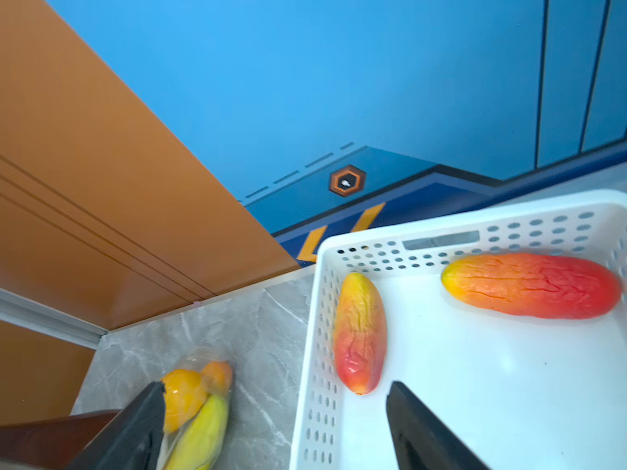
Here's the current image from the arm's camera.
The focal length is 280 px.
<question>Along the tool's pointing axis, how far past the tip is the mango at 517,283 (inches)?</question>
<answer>about 5.6 in</answer>
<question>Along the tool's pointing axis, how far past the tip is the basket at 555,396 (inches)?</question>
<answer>about 3.5 in</answer>
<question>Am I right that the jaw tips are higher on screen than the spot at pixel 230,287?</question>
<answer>no</answer>
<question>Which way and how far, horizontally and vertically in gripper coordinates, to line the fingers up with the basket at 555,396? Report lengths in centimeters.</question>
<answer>22.9 cm right / 12.1 cm down</answer>
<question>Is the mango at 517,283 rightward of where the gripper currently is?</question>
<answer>yes</answer>
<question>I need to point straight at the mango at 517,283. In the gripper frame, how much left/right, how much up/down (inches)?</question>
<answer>8.4 in right / 2.1 in down</answer>
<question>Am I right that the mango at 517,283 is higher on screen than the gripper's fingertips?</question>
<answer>yes</answer>
